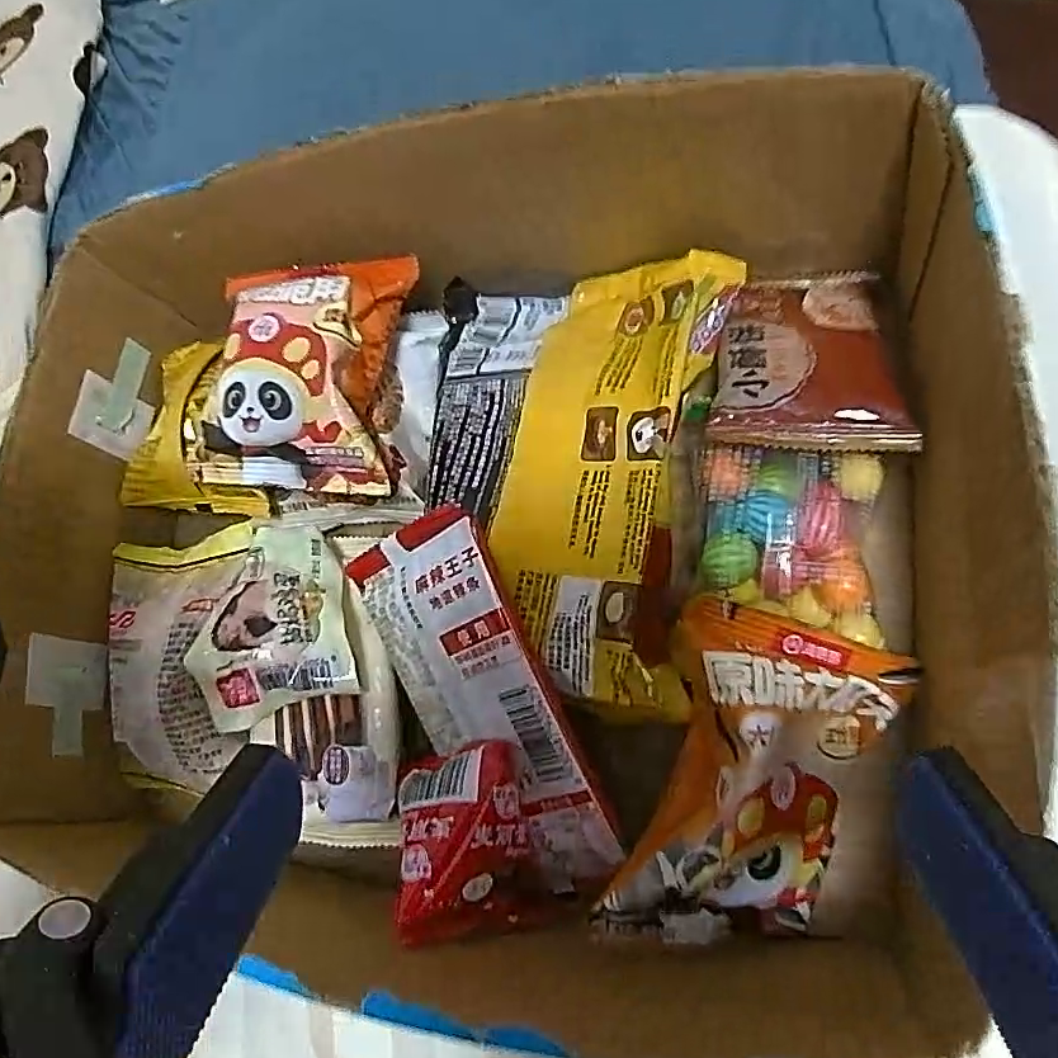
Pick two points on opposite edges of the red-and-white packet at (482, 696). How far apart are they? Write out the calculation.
Real size ~ 13.2 cm
Opposite edges: (402, 529), (576, 890)
Size in the image = sqrt((576 - 402)**2 + (890 - 529)**2) = 401 px
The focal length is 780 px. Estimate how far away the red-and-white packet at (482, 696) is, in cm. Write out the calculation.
Depth = focal length * real size / size in the image = 780 * 13.2 / 401 = 25.7 cm
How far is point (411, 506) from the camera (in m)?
0.289
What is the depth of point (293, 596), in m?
0.258
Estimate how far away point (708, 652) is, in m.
0.210
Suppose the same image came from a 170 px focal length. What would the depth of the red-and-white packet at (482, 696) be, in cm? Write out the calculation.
Depth = focal length * real size / size in the image = 170 * 13.2 / 401 = 5.6 cm
